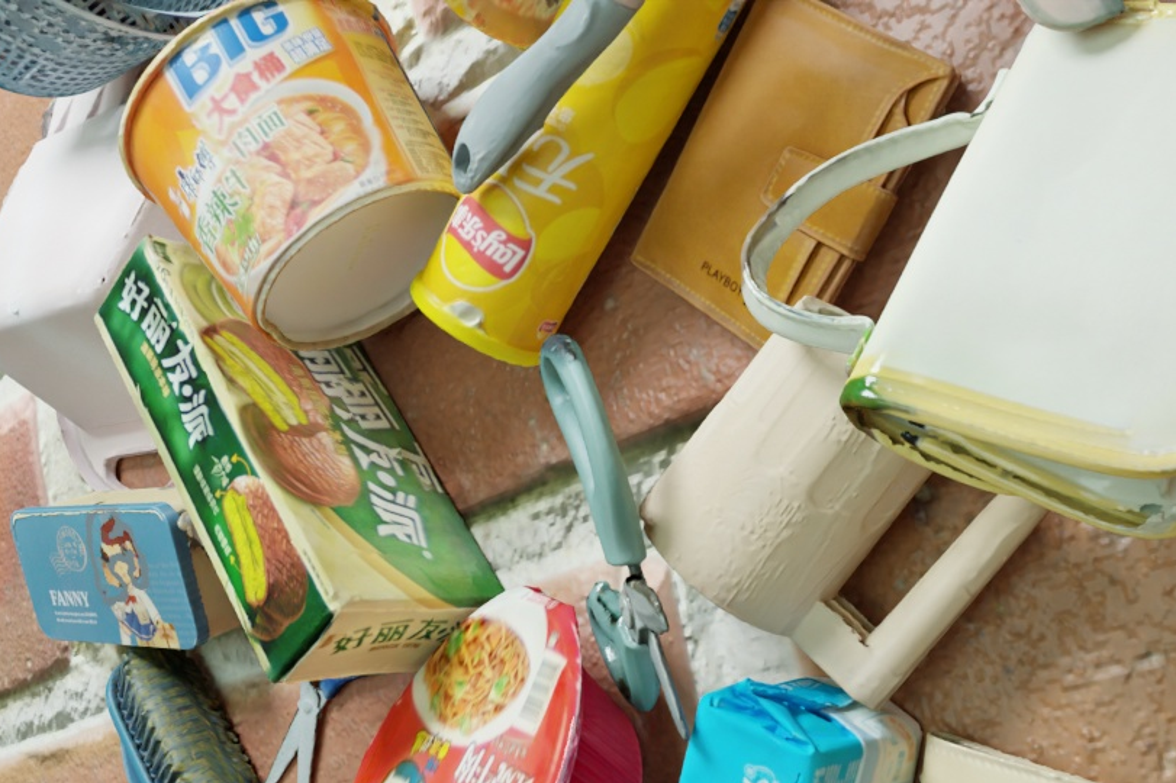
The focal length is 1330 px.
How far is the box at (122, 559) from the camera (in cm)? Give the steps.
Edge pixels: (12, 516), (236, 625)
Physical size across the view ≈ 14.9 cm
Size in pixels = sqrt((236 - 12)^2 + (625 - 516)^2) = 249 px
Depth = focal length * physical size / size in pixels = 1330 * 14.9 / 249 = 79.6 cm
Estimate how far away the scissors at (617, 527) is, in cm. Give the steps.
Edge pixels: (553, 335), (651, 707)
Physical size across the view ≈ 15.4 cm
Size in pixels = sqrt((651 - 553)^2 + (707 - 335)^2) = 385 px
Depth = focal length * physical size / size in pixels = 1330 * 15.4 / 385 = 53.2 cm
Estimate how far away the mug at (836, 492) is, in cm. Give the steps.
Edge pixels: (702, 421), (959, 618)
Physical size across the view ≈ 12.2 cm
Size in pixels = sqrt((959 - 702)^2 + (618 - 421)^2) = 324 px
Depth = focal length * physical size / size in pixels = 1330 * 12.2 / 324 = 50.1 cm
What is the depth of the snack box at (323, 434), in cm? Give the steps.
Edge pixels: (150, 238), (411, 672)
Physical size across the view ≈ 25.5 cm
Size in pixels = sqrt((411 - 150)^2 + (672 - 238)^2) = 506 px
Depth = focal length * physical size / size in pixels = 1330 * 25.5 / 506 = 67.0 cm
